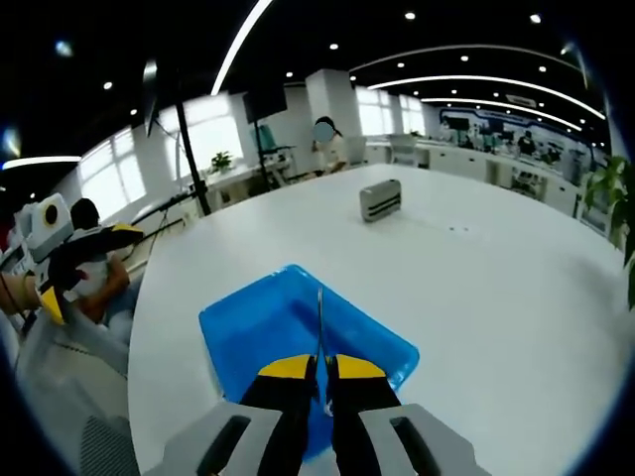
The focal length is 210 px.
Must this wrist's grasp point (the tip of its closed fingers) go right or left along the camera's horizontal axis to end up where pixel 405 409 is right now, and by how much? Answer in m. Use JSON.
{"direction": "right", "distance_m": 0.024}

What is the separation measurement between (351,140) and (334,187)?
2186mm

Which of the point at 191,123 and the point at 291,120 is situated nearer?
the point at 191,123

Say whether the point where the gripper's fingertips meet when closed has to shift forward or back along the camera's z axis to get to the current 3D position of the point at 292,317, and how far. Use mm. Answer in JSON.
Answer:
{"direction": "forward", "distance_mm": 105}

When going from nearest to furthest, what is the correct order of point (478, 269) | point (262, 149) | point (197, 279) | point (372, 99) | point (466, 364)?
point (466, 364) < point (478, 269) < point (197, 279) < point (262, 149) < point (372, 99)

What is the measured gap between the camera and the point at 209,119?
3087 mm

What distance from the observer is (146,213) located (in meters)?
0.58

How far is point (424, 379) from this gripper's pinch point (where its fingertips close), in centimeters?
10.1

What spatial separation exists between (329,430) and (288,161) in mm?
2387

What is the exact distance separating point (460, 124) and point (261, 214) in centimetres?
518.9

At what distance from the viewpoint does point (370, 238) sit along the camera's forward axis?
367 mm

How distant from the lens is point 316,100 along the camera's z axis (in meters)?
3.16

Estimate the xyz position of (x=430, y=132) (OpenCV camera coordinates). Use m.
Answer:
(3.507, -3.875, 5.211)

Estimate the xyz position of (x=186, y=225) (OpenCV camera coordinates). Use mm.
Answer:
(-493, -103, 654)

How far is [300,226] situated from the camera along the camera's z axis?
45.6 centimetres

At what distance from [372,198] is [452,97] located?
649.7cm

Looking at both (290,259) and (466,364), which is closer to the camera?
(466,364)

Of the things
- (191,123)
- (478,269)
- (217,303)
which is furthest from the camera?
(191,123)

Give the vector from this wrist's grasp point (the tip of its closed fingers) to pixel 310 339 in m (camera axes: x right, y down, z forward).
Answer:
(-0.014, 0.026, 0.076)

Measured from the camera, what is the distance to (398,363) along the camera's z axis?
0.13 metres

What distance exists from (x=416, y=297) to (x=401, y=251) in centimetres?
10.6

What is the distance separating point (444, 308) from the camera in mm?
204

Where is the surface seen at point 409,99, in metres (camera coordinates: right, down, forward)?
(2.638, -4.569, 4.562)

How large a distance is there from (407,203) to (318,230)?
24.7cm

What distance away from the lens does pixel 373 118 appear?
4.35 meters

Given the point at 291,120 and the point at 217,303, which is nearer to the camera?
the point at 217,303

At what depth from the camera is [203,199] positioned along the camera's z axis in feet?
2.69
